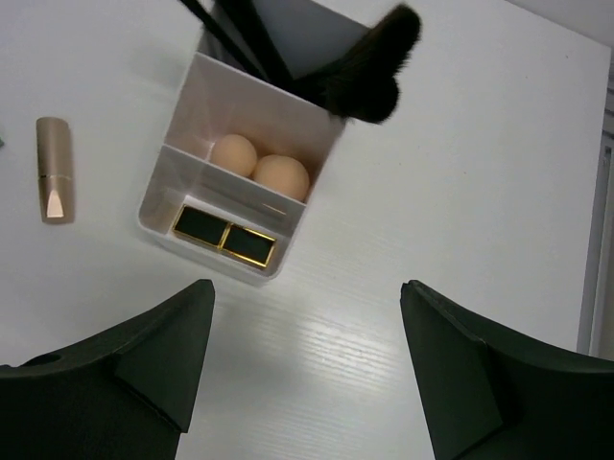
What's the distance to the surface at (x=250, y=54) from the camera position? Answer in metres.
It's about 0.240 metres away.
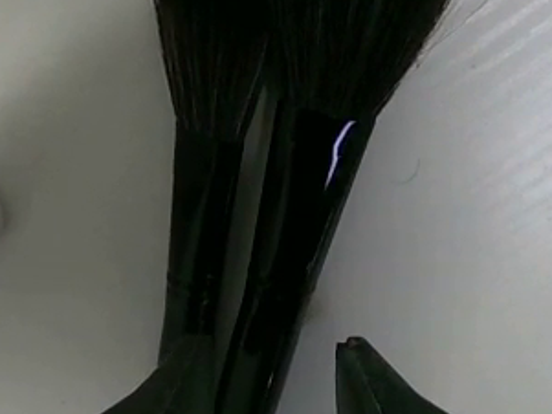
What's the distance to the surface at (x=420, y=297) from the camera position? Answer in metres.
It's about 0.159 metres away.
